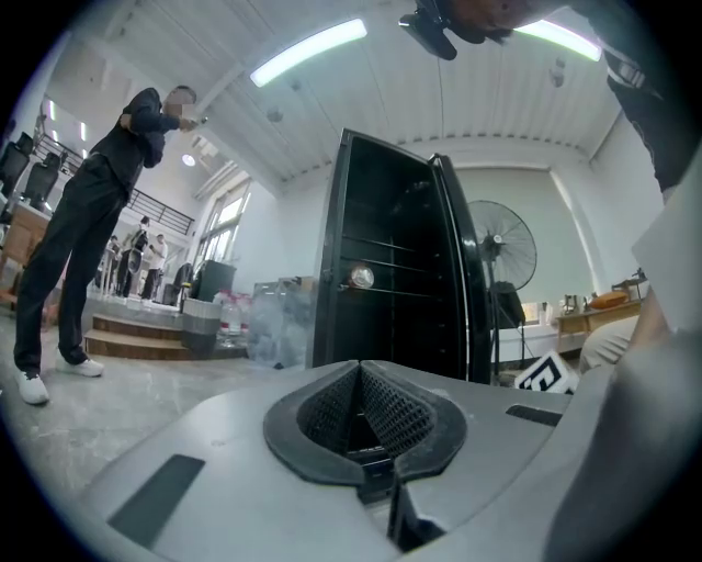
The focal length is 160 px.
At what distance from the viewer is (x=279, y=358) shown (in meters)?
1.289

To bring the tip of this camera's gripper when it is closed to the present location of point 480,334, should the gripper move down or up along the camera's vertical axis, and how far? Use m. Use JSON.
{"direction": "down", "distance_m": 0.089}

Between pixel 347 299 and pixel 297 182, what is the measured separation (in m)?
2.815

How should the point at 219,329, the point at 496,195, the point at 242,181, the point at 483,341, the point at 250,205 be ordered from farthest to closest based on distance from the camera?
the point at 242,181, the point at 250,205, the point at 496,195, the point at 219,329, the point at 483,341

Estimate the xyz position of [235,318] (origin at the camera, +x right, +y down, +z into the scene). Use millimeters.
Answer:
(-1269, 431, 1523)

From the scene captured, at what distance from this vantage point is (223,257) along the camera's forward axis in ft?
11.102

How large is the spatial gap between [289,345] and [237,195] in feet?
16.945

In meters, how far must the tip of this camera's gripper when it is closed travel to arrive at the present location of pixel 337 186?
0.364

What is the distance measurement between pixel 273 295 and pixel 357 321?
3.840 feet

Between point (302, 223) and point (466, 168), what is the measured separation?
2568 mm

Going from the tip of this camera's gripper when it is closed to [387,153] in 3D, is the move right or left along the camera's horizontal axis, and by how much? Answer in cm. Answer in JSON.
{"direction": "right", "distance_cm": 10.7}

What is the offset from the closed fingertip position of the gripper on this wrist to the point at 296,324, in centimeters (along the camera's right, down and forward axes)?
(-56.4, 38.9, 140.9)

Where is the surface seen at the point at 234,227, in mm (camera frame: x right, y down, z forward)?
(-3067, -1296, 3602)

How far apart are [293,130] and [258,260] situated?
205.8 centimetres

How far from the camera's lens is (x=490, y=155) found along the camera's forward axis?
163.0 centimetres

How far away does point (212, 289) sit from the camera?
1877 millimetres

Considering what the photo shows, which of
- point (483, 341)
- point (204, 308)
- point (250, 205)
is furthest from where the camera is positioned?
point (250, 205)

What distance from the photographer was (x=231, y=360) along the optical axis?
1239 mm

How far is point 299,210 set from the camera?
2475 mm

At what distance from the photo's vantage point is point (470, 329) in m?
0.370

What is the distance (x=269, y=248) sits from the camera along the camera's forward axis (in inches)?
98.15

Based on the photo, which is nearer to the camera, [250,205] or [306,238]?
[306,238]

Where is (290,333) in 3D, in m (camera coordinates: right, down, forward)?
(-0.591, 0.503, 1.428)

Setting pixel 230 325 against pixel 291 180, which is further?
pixel 291 180

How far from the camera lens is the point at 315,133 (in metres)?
1.843

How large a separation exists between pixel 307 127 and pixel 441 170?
7.495ft

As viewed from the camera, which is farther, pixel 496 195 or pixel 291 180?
pixel 291 180
